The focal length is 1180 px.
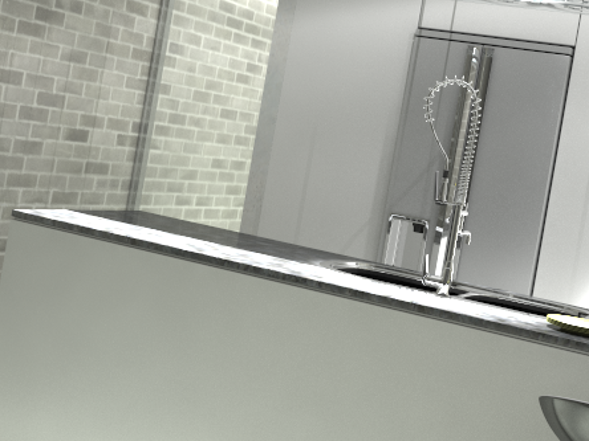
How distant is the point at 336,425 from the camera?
12.5 feet

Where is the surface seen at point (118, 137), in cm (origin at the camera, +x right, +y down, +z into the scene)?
(-104, -49, 688)

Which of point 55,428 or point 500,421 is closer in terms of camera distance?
point 500,421

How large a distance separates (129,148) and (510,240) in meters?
2.57

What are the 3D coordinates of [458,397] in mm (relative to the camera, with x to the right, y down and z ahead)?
(495, 536, 3639)

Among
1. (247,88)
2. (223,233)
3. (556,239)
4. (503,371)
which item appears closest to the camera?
(503,371)

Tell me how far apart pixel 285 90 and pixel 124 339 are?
7.20ft

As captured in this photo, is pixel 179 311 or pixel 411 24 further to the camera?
pixel 411 24

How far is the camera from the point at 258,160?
6.02 m

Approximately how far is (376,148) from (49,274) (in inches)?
80.8

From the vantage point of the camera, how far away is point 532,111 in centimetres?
541

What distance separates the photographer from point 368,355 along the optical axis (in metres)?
3.76

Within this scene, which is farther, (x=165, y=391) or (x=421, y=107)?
(x=421, y=107)

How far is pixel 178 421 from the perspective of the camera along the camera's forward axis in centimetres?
404

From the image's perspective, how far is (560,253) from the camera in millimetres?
5401

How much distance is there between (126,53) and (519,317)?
3.67 m

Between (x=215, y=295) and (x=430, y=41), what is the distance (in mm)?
2171

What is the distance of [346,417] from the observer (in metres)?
3.79

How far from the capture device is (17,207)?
6142 millimetres

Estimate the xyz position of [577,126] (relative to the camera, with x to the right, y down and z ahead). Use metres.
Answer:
(1.28, -0.43, 5.36)

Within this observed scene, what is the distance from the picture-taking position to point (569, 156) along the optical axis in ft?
17.7

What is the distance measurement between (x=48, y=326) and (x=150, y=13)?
3121 millimetres

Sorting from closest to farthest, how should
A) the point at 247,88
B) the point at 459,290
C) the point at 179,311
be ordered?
the point at 179,311 → the point at 459,290 → the point at 247,88
